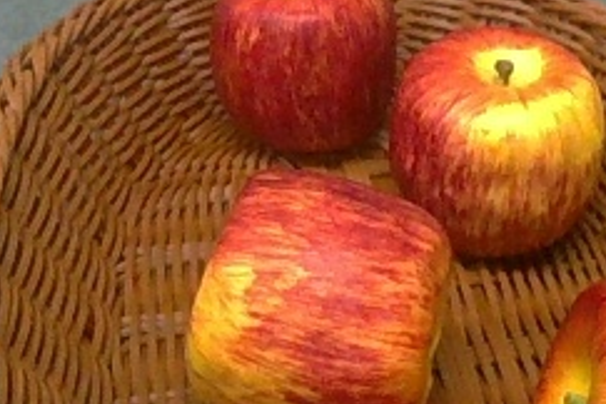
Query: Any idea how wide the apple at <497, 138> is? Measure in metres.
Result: 0.067 metres
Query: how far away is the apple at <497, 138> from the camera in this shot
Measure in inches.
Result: 11.7 inches
